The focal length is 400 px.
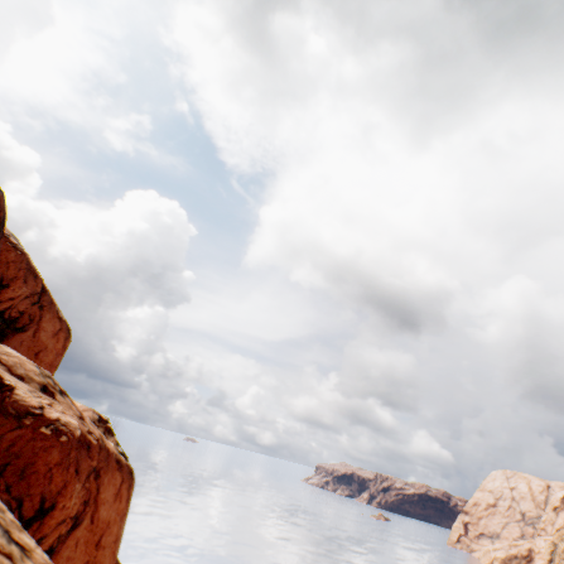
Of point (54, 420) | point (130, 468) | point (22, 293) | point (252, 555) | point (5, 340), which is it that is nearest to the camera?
point (54, 420)

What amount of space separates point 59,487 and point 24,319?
19010 mm

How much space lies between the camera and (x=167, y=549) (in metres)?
57.9

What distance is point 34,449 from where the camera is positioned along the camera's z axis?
13802 mm

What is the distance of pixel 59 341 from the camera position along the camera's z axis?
34.5 m

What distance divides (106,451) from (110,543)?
4958 mm

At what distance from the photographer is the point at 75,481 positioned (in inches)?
628

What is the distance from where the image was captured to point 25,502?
13418 mm

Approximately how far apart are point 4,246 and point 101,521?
16.4 metres

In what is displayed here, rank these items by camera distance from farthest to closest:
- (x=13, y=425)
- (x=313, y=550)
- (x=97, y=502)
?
1. (x=313, y=550)
2. (x=97, y=502)
3. (x=13, y=425)

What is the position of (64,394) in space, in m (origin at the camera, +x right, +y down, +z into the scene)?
(-10.22, 5.38, 20.16)

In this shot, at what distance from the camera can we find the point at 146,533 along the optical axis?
63.2m

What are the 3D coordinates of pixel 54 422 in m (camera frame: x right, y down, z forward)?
(-8.07, 5.06, 15.23)

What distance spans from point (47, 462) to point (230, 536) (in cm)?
7087

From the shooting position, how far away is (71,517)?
54.3 feet

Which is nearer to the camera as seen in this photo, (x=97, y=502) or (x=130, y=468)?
(x=97, y=502)

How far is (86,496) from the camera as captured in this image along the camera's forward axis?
19.3 meters

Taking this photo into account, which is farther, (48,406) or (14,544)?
(48,406)

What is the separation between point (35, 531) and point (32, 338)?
65.4ft

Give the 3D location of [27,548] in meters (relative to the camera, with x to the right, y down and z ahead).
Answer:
(-3.28, 3.47, 5.53)

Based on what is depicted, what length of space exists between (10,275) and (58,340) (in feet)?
33.4

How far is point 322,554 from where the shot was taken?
75667mm

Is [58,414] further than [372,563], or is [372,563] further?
[372,563]
